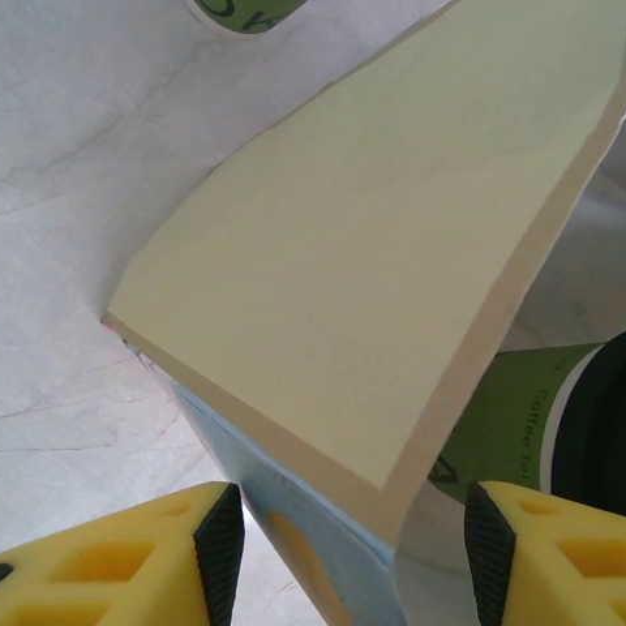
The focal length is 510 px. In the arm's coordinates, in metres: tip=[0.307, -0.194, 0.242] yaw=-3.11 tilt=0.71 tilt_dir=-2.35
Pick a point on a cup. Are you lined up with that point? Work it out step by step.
Cup: at (521, 424)
Going straight down, the gripper lands at: (138, 384)
Offset right in the image: about 0.083 m
Offset up in the image: about 0.001 m
Image right, in the arm's axes = (cos(yaw), sin(yaw)) = (cos(-3.11), sin(-3.11)) = (-1.000, -0.032)
Image up, in the arm's axes = (-sin(yaw), cos(yaw)) = (0.032, -1.000)
Move = offset right * image right + offset up * image up = 0.083 * (-1.000, -0.032) + 0.001 * (0.032, -1.000) = (-0.083, -0.004) m
Target = tip + move = (0.307, -0.194) + (-0.083, -0.004) = (0.224, -0.198) m
Distance to move = sqrt((-0.083)^2 + (-0.004)^2) = 0.083 m
Lined up (within 0.02 m)? 0.083 >= 0.02, so no
